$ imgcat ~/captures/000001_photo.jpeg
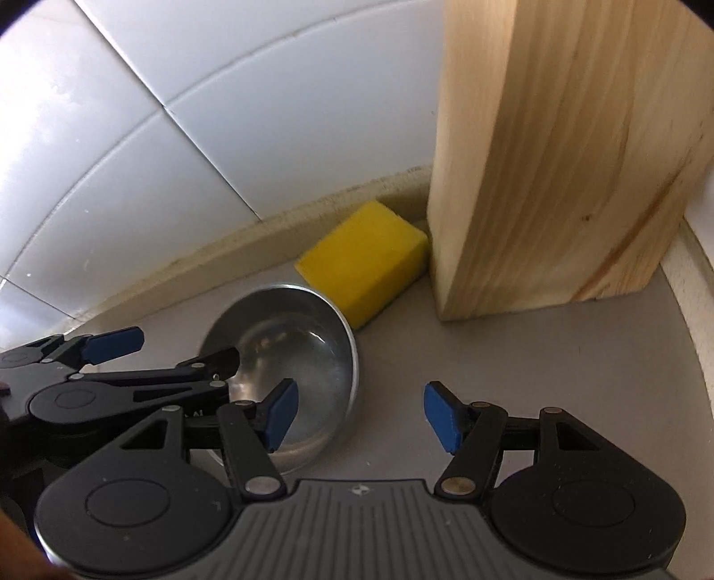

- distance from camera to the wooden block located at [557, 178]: 9 cm.
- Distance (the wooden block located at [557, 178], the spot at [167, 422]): 14 cm.
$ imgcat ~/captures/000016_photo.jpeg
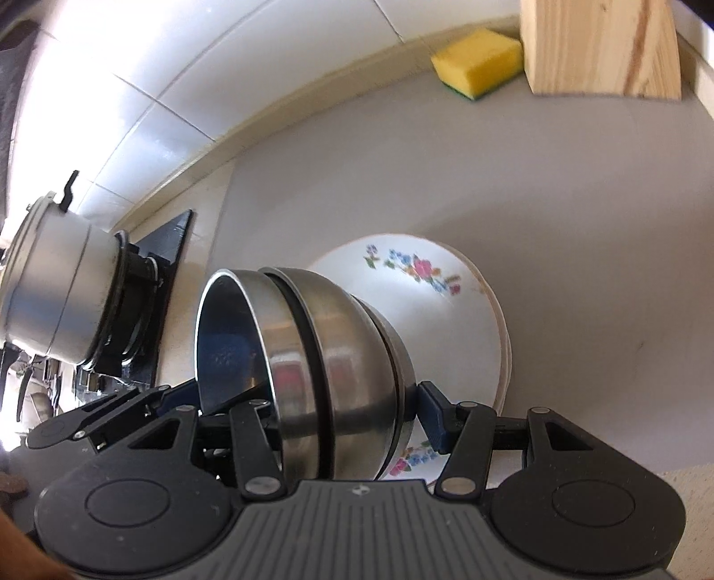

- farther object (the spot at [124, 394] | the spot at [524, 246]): The spot at [524, 246].
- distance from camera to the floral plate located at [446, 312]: 19 cm.
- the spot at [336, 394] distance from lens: 9 cm.
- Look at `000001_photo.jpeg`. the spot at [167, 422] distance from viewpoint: 7 cm.
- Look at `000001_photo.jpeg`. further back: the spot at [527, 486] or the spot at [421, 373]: The spot at [421, 373].
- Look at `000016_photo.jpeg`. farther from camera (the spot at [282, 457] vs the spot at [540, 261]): The spot at [540, 261].
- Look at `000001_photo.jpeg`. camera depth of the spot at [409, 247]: 20 cm.
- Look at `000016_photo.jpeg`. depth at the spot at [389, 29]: 26 cm.
